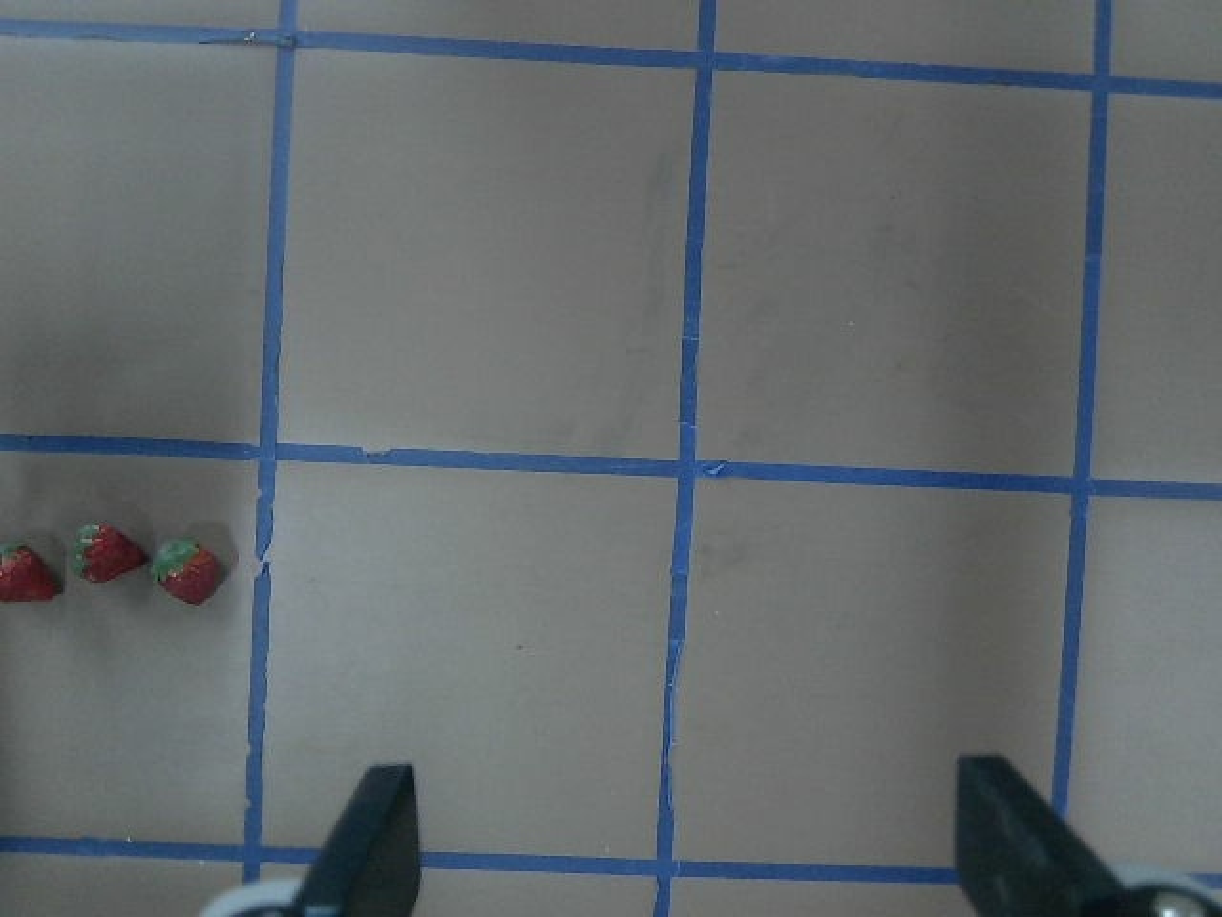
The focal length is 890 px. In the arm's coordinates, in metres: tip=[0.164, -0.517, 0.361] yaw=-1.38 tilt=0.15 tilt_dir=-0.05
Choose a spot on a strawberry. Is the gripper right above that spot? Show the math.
Strawberry: at (104, 553)
Going straight down, the gripper lands at: (620, 583)
Offset right in the image ≈ -0.284 m
Offset up in the image ≈ 0.025 m
Image right, in the arm's axes = (cos(yaw), sin(yaw)) = (cos(-1.38), sin(-1.38)) = (0.190, -0.982)
Image up, in the arm's axes = (-sin(yaw), cos(yaw)) = (0.982, 0.190)
Move = offset right × image right + offset up × image up = -0.284 × (0.190, -0.982) + 0.025 × (0.982, 0.190) = (-0.029, 0.284) m
New position = tip + move = (0.164, -0.517) + (-0.029, 0.284) = (0.135, -0.233) m
Distance to move = √((-0.029)² + 0.284²) = 0.285 m
Lined up (within 0.02 m)? 0.285 ≥ 0.02, so no
